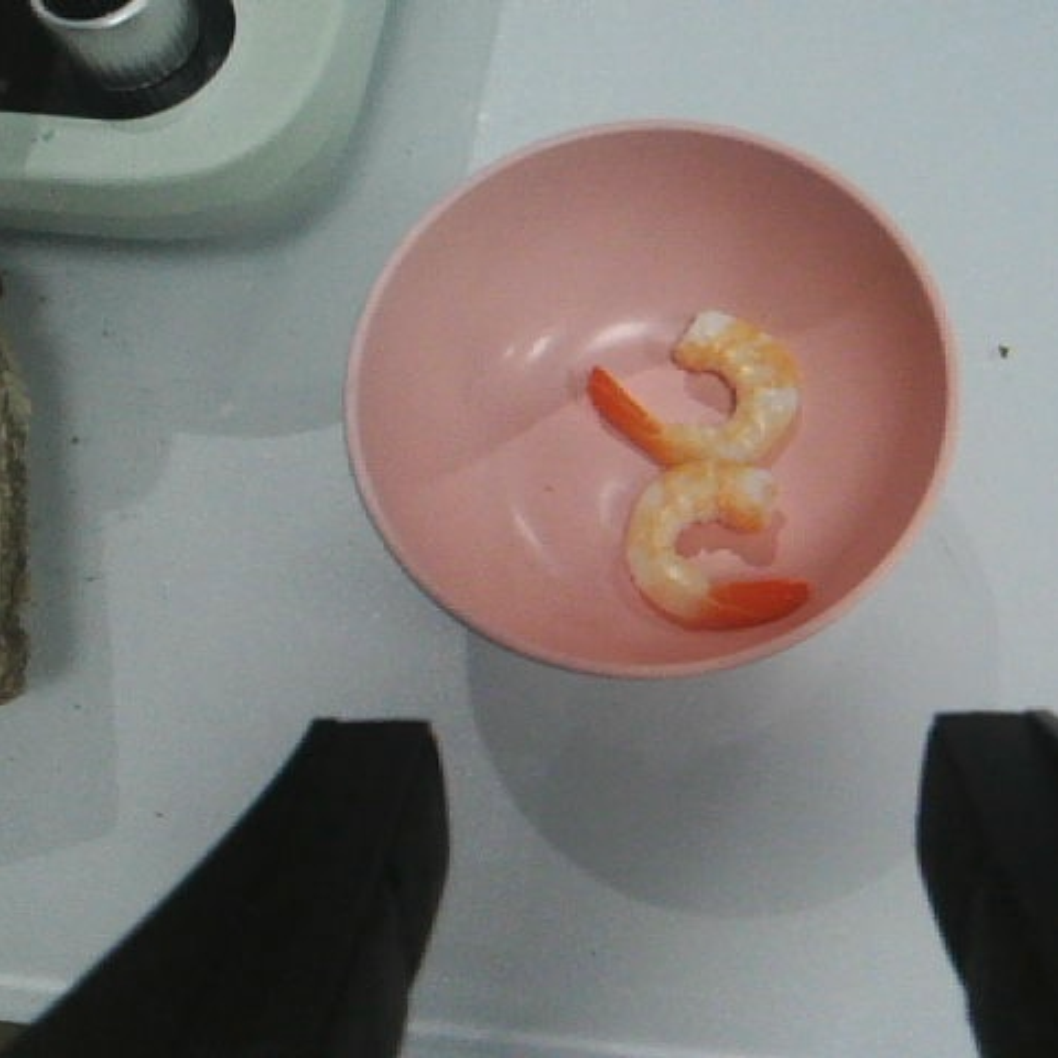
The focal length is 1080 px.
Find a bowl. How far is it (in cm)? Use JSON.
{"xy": [574, 254], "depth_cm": 28.0}
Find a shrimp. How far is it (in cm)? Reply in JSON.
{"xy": [706, 490], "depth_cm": 27.4}
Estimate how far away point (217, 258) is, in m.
0.323
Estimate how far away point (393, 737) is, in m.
0.105
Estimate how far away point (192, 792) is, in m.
0.271
